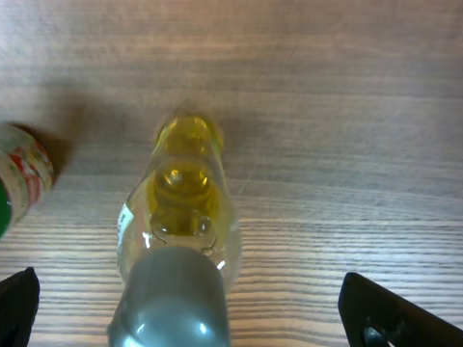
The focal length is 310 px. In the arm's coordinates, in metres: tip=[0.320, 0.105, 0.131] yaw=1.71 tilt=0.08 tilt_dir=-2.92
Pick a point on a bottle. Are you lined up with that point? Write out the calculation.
Bottle: at (165, 295)
Going straight down, the gripper lands at: (191, 154)
Offset right in the image: about -0.005 m
Offset up in the image: about 0.012 m (as if seen from straight overhead; perspective puts the point's pixel below the landing spot)
Image right, in the arm's axes = (cos(yaw), sin(yaw)) = (cos(1.71), sin(1.71)) = (-0.139, 0.990)
Image up, in the arm's axes = (-sin(yaw), cos(yaw)) = (-0.990, -0.139)
Move = offset right * image right + offset up * image up = -0.005 * (-0.139, 0.990) + 0.012 * (-0.990, -0.139) = (-0.011, -0.007) m
New position = tip + move = (0.320, 0.105) + (-0.011, -0.007) = (0.309, 0.098) m
Distance to move = sqrt((-0.011)^2 + (-0.007)^2) = 0.013 m
Lined up (within 0.02 m)? 0.013 < 0.02, so yes
